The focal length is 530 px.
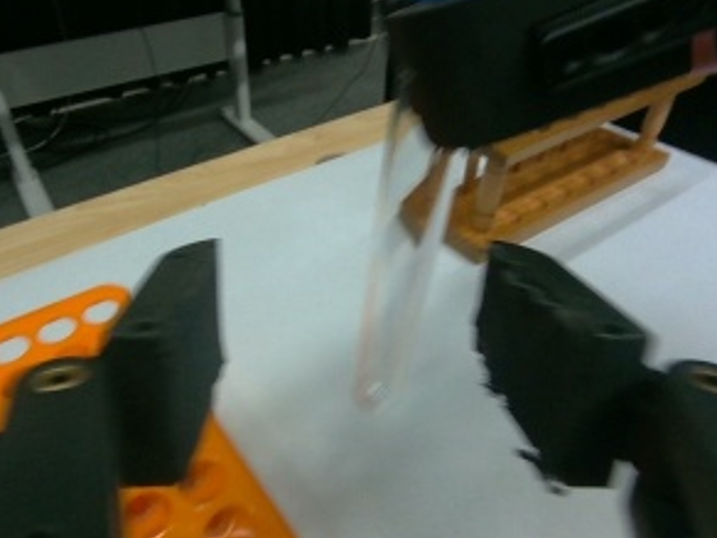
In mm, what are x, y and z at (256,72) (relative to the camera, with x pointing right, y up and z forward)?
(-464, 887, 2362)

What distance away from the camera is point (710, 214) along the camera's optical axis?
0.444 m

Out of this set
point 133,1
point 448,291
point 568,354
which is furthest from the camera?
point 133,1

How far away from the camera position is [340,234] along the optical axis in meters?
0.399

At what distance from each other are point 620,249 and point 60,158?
5.853 feet

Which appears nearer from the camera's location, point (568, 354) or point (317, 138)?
point (568, 354)

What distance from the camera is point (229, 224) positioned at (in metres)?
0.402

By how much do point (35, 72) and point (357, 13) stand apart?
1630 mm

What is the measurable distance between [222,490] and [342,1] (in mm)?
2651

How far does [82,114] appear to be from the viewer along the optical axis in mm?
1941

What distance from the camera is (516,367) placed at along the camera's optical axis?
0.093m

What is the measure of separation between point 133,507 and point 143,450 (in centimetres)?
13.3

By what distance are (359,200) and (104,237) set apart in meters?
0.210

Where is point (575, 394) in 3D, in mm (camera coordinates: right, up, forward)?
(30, -18, 78)

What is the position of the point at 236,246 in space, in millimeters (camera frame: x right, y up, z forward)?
(-89, 16, 381)

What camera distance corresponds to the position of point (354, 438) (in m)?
0.269

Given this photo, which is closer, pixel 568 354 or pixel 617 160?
pixel 568 354

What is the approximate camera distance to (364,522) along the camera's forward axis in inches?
9.35

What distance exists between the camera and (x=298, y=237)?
394 millimetres

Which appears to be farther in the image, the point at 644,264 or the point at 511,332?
the point at 644,264

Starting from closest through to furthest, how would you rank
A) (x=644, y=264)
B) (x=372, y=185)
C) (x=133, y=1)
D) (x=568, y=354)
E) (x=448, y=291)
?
1. (x=568, y=354)
2. (x=448, y=291)
3. (x=644, y=264)
4. (x=372, y=185)
5. (x=133, y=1)

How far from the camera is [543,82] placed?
7.9 centimetres

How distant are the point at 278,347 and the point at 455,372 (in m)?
0.101
